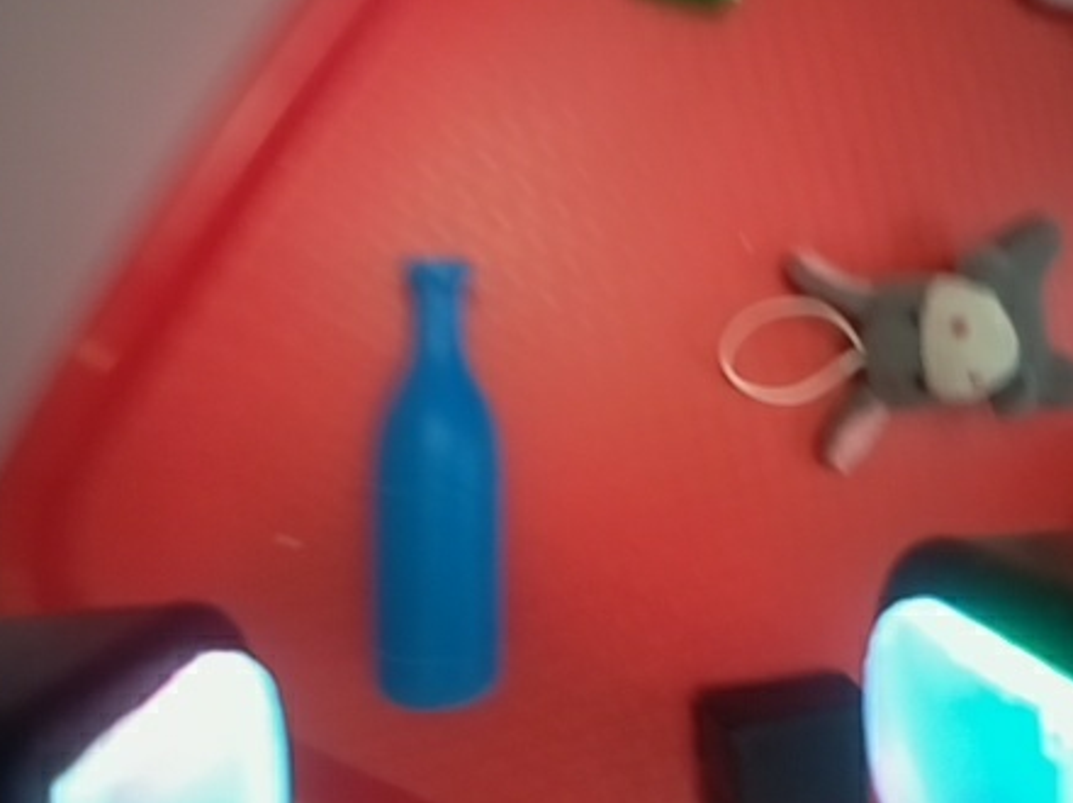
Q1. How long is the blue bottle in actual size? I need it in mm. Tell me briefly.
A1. About 108 millimeters, I think.

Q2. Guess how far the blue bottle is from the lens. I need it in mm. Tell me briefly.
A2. The blue bottle sits about 189 millimeters away.

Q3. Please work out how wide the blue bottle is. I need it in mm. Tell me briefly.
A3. Probably around 30 millimeters.

